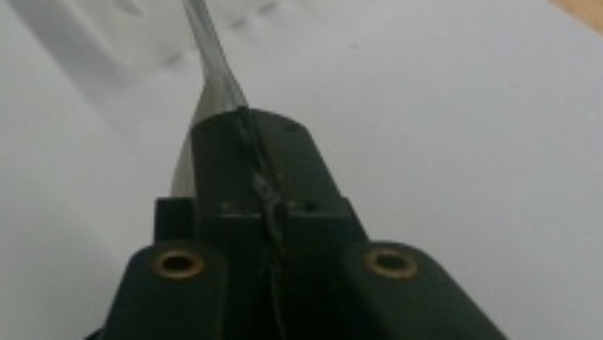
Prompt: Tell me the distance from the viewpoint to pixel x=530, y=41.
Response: Around 40.4 centimetres.

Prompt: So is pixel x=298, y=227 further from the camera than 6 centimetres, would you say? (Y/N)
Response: Y.

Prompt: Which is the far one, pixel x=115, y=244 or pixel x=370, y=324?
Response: Pixel x=115, y=244.

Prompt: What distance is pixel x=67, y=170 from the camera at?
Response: Around 31.3 centimetres.

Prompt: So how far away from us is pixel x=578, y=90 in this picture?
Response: Around 38.8 centimetres.

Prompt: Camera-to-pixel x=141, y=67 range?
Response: Around 35.3 centimetres.

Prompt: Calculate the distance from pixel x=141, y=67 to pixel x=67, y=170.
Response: Around 7.9 centimetres.

